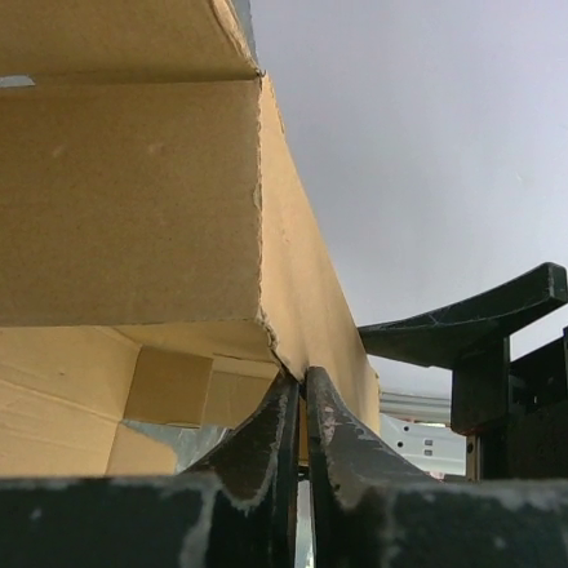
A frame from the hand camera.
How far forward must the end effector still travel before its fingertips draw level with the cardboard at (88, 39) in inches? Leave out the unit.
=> 1.6
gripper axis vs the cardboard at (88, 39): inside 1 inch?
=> No.
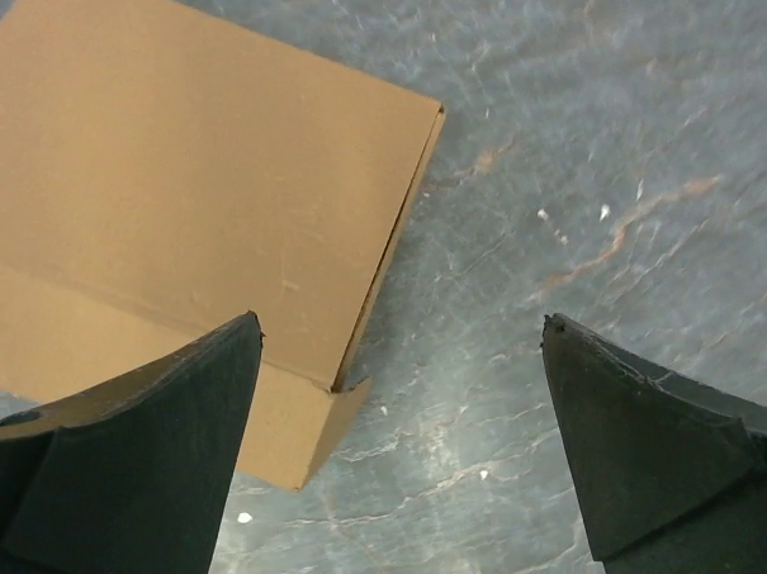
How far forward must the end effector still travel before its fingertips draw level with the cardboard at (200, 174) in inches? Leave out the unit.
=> 5.2
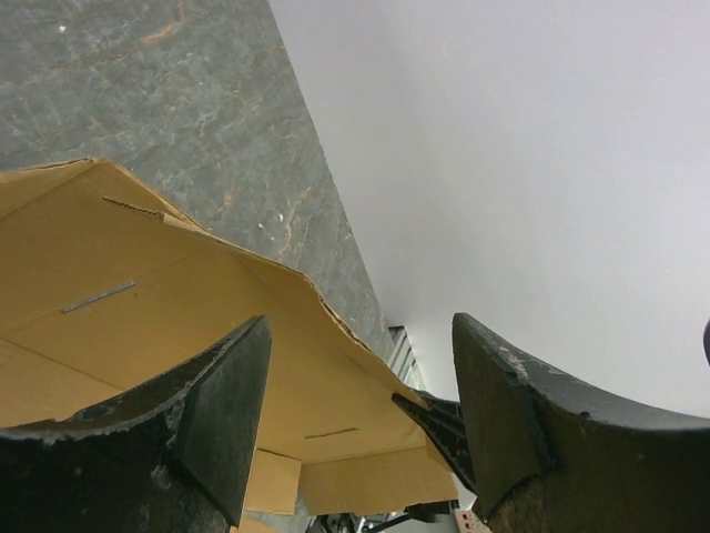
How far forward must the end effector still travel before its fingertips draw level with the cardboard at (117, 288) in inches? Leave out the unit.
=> 2.1
